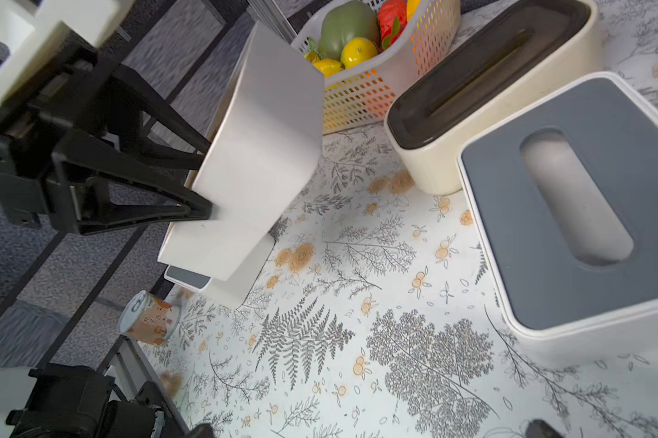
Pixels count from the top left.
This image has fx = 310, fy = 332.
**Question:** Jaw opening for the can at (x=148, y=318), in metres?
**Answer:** 0.092 m

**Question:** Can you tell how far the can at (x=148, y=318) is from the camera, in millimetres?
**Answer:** 523 mm

